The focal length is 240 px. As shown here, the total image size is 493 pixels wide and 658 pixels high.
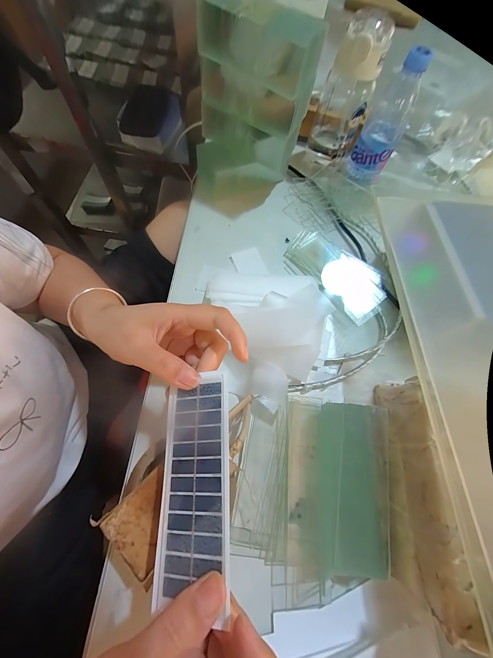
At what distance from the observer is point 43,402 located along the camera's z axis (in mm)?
252

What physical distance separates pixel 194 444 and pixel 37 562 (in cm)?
35.9

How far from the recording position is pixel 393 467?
234 mm

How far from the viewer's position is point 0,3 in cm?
34.7

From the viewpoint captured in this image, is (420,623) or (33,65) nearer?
(420,623)

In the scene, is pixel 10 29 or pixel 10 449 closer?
pixel 10 449

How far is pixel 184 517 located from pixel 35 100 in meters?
0.723

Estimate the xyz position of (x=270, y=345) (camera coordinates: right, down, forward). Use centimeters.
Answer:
(2.7, 1.8, 26.9)

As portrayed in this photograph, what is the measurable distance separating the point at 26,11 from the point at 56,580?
799mm

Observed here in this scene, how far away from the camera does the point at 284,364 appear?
270 mm

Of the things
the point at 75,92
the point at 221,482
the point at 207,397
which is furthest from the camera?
the point at 75,92

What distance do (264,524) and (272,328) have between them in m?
0.191

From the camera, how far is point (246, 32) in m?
0.309

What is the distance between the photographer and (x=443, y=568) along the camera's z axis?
171mm

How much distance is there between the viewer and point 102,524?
179 mm

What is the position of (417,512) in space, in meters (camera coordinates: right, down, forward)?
(0.142, 0.153, 0.198)

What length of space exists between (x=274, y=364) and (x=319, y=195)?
0.291m

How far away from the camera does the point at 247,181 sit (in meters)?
0.394

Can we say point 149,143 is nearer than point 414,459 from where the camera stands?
No

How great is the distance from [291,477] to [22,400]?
0.274 meters

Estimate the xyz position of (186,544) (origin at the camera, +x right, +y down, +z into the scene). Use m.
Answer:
(-0.038, 0.136, 0.149)

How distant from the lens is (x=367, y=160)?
0.383 m

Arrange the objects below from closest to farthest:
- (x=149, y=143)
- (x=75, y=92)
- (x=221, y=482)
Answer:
(x=221, y=482), (x=75, y=92), (x=149, y=143)
